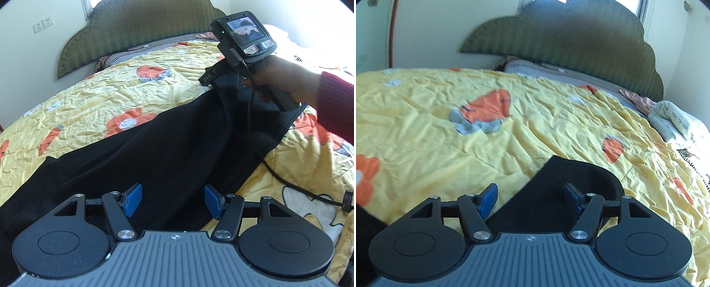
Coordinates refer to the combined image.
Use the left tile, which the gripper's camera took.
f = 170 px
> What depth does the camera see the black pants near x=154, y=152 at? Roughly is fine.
Estimated at 19 cm.
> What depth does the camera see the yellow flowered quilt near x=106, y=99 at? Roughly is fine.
Estimated at 38 cm.
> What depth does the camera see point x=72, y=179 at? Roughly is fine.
Estimated at 19 cm.
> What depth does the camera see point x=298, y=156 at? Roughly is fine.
Estimated at 18 cm.
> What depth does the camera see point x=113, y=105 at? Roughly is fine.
Estimated at 35 cm.
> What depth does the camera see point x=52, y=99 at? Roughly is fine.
Estimated at 52 cm.
